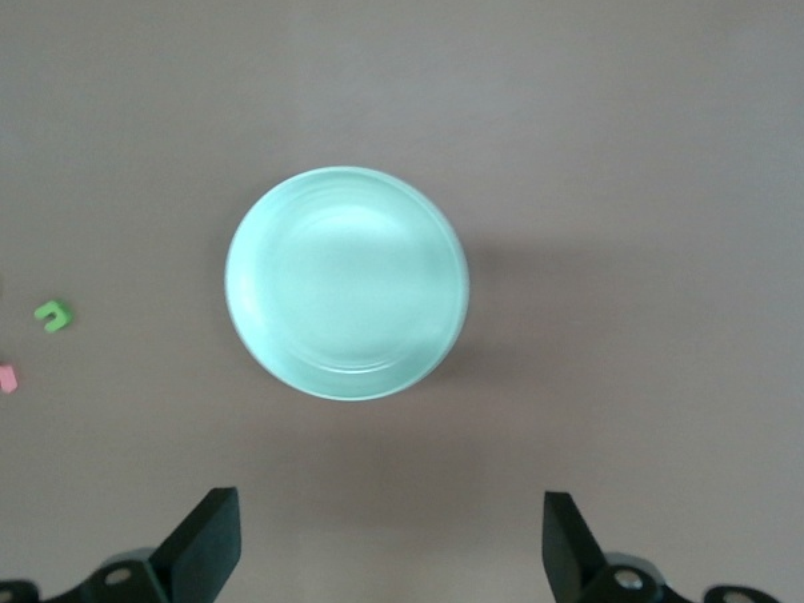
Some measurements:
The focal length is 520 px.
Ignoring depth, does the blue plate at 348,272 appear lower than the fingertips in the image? No.
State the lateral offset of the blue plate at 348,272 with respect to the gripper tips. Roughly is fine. Left: 6 centimetres.
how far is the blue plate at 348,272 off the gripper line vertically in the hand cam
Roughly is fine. Up: 6 centimetres.
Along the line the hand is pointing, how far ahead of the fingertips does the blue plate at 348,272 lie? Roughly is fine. Approximately 29 centimetres.
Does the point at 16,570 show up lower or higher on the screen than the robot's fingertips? Lower.
